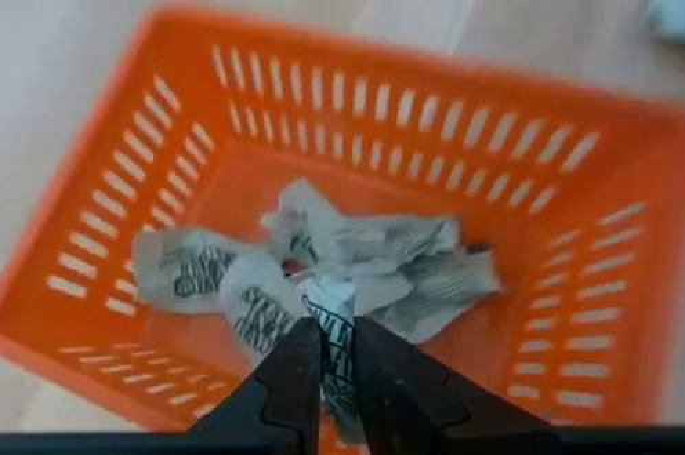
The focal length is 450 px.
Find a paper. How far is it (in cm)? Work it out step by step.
Location: (182, 255)
Edges: (195, 228), (195, 313)
Size in the image = 313 − 228 = 85 px
Real size ≈ 3.0 cm
Depth = focal length × real size / size in the image = 450 × 3.0 / 85 = 15.9 cm
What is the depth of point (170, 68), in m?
0.14
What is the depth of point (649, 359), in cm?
8.9
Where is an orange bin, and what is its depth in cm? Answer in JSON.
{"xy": [250, 104], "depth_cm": 15.4}
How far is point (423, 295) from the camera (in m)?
0.14
